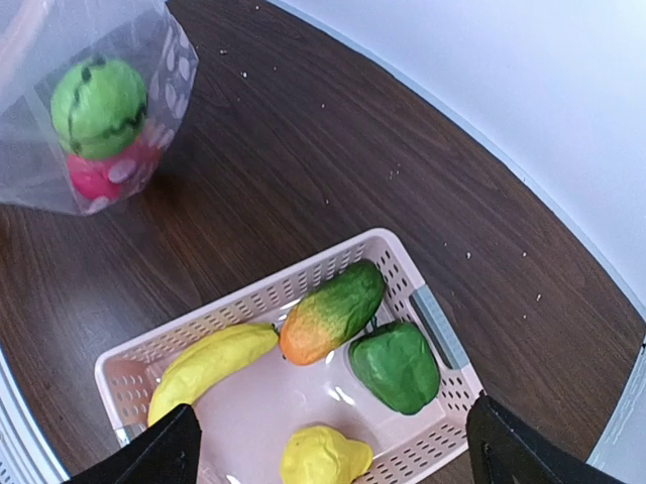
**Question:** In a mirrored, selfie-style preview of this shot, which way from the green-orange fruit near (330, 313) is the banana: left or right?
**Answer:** right

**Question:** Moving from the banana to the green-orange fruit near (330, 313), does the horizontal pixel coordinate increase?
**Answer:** yes

